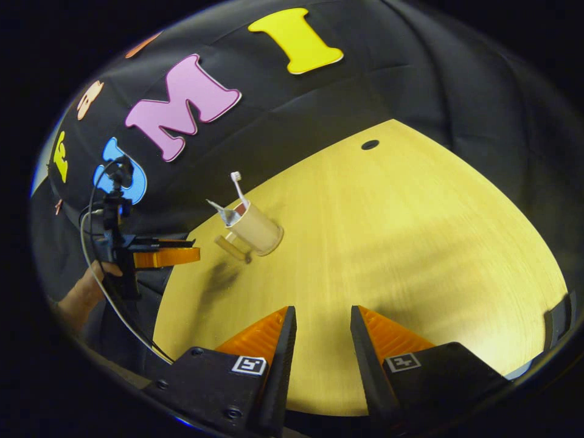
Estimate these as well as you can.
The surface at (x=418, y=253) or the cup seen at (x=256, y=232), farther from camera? Of the two, the surface at (x=418, y=253) and the cup seen at (x=256, y=232), the farther is the cup seen at (x=256, y=232).
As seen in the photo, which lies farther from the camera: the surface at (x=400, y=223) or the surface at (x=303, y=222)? Depth comparison of the surface at (x=400, y=223) and the surface at (x=303, y=222): the farther is the surface at (x=303, y=222).
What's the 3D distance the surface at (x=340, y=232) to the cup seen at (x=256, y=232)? The segment joining the surface at (x=340, y=232) and the cup seen at (x=256, y=232) has a length of 154 millimeters.
